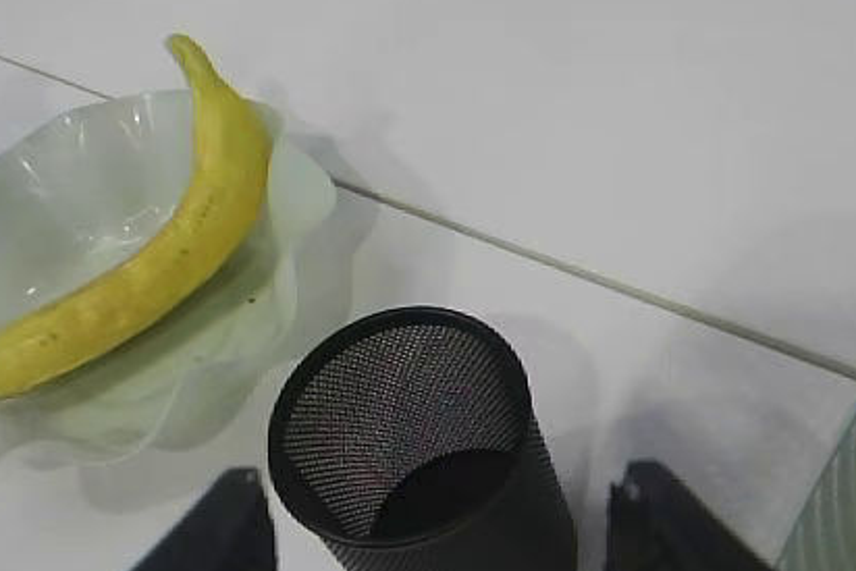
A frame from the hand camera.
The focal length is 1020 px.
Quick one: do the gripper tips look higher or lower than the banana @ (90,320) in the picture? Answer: lower
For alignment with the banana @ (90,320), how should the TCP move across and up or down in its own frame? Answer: 15.0 centimetres to the left and 13.5 centimetres down
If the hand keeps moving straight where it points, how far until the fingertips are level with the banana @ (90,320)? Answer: 31.9 centimetres
